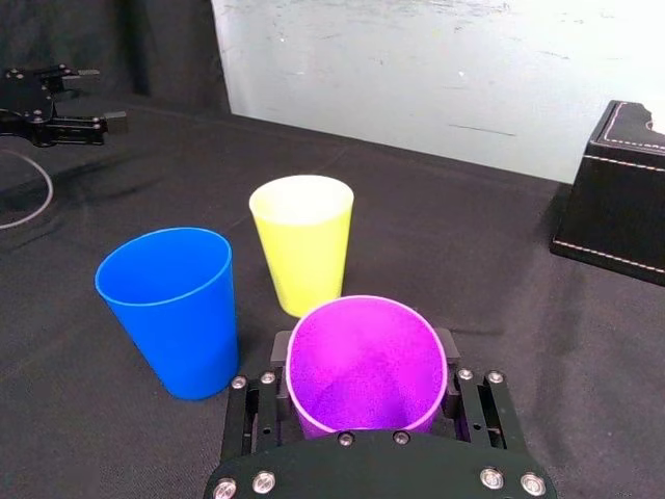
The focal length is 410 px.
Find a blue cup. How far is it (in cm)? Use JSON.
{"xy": [164, 283], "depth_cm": 23.4}
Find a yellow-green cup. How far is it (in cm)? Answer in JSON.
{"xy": [306, 272], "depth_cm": 24.7}
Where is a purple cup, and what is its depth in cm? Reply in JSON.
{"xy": [368, 369], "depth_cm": 20.0}
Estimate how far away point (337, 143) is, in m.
0.55
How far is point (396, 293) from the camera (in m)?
0.30
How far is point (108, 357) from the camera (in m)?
0.26
